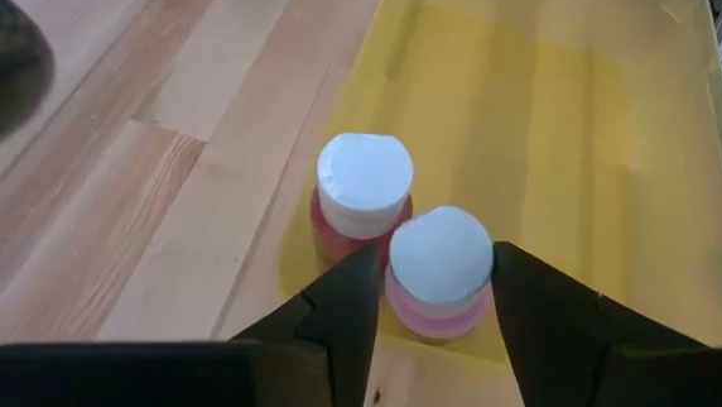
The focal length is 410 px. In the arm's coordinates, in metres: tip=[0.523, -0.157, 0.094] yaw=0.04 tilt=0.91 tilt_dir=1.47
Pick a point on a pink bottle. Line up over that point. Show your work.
Pink bottle: pixel (438, 273)
Going straight down, the gripper lands at: (444, 254)
Offset right in the picture ~ -0.003 m
Offset up in the picture ~ -0.008 m
Picture right, in the arm's axes = (cos(yaw), sin(yaw)) = (cos(0.04), sin(0.04)) = (0.999, 0.040)
Picture up, in the arm's axes = (-sin(yaw), cos(yaw)) = (-0.040, 0.999)
Move = offset right * picture right + offset up * picture up = -0.003 * (0.999, 0.040) + (-0.008) * (-0.040, 0.999) = (-0.003, -0.008) m
Target = tip + move = (0.523, -0.157) + (-0.003, -0.008) = (0.520, -0.165) m
Distance to move = sqrt((-0.003)**2 + (-0.008)**2) = 0.009 m
Lined up before moving (within 0.02 m)? 0.009 < 0.02, so yes
